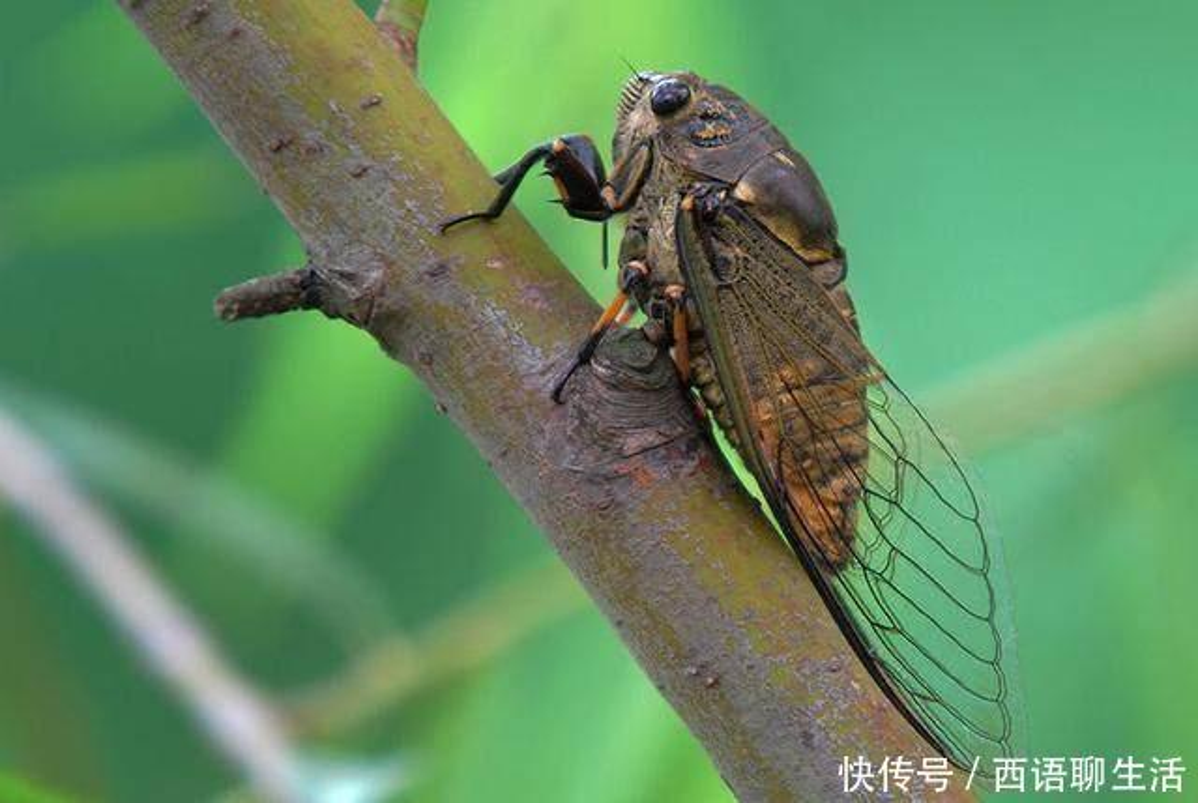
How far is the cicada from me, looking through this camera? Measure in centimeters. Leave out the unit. 19.5
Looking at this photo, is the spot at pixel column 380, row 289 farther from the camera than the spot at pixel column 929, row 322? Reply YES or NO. NO.
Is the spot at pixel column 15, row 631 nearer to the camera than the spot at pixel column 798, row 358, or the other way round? spot at pixel column 798, row 358
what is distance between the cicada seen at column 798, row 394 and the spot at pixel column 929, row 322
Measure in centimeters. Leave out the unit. 7.2
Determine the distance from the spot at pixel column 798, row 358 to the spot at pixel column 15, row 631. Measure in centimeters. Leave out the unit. 9.9
